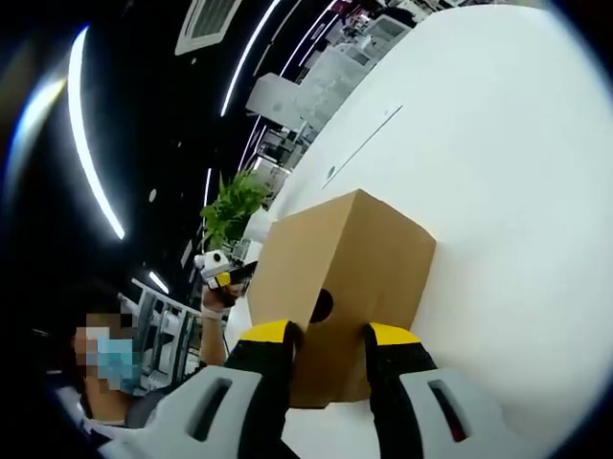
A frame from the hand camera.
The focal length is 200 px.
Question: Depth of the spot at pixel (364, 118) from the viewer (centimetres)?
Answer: It's 50.4cm away.

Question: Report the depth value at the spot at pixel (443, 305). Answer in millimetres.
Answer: Somewhere near 146mm.

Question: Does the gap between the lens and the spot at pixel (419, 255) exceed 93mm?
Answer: yes

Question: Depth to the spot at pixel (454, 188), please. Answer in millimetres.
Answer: I'd say 180mm.

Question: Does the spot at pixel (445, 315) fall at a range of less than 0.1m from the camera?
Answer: no

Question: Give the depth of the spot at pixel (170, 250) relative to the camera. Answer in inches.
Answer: Roughly 156.5in.

